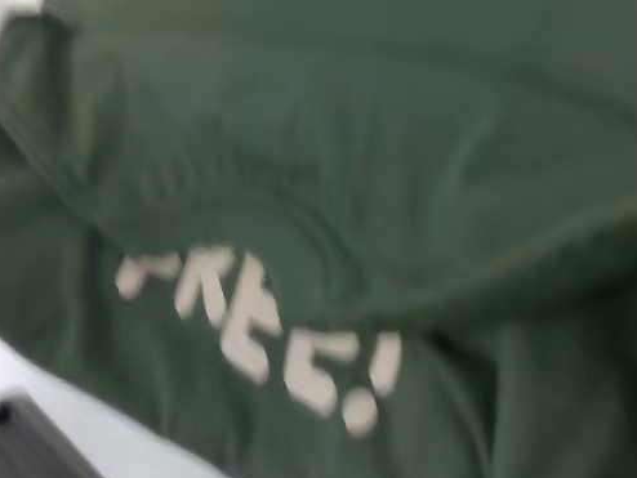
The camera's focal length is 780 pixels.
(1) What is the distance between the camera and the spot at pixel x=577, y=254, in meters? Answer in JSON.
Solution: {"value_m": 0.227}
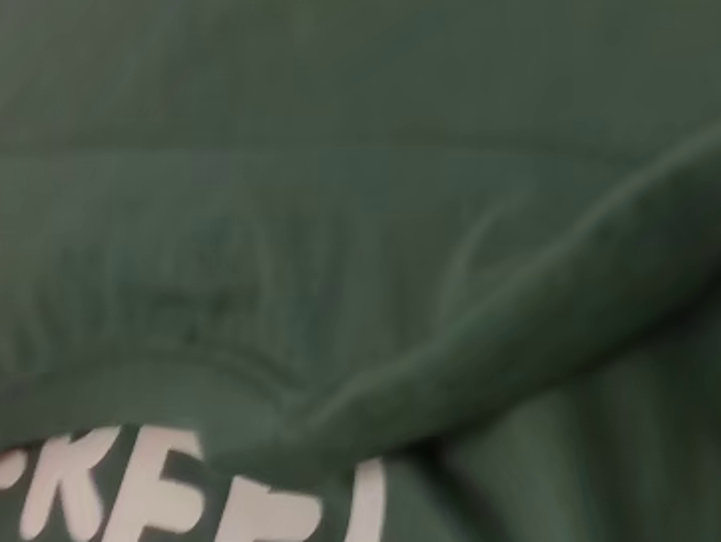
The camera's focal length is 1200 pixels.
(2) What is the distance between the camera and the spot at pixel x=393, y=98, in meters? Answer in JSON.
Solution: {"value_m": 0.342}
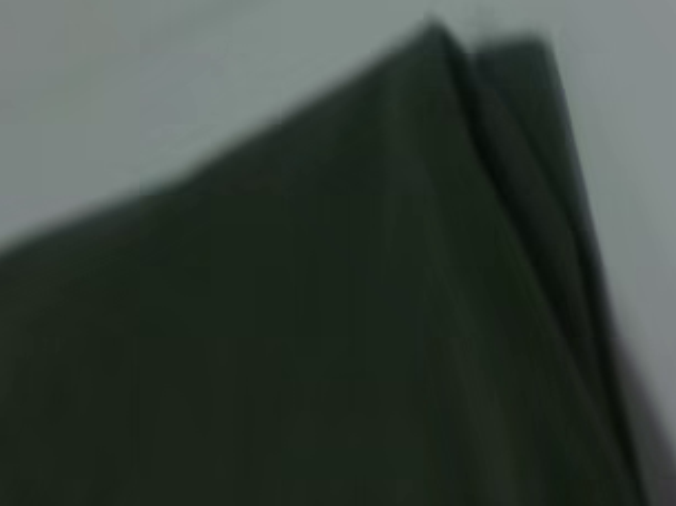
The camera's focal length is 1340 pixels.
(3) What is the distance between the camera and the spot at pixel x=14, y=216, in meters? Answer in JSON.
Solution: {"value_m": 0.429}
